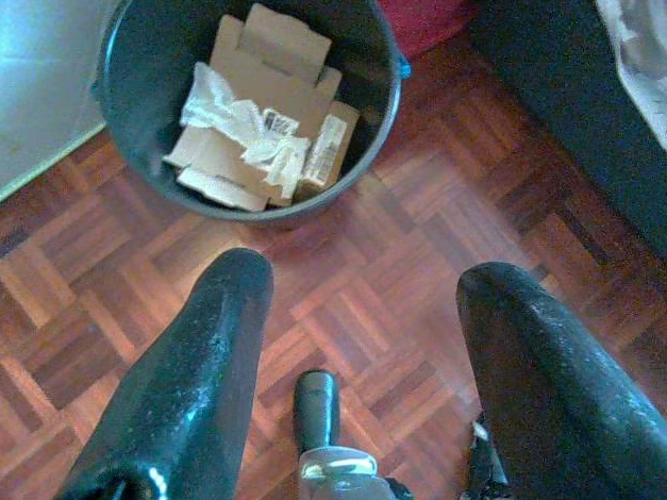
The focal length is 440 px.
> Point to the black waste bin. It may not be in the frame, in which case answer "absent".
x=249, y=111
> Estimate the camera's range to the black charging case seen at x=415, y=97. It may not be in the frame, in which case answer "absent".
absent
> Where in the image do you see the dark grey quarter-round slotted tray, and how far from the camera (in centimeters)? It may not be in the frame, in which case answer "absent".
absent
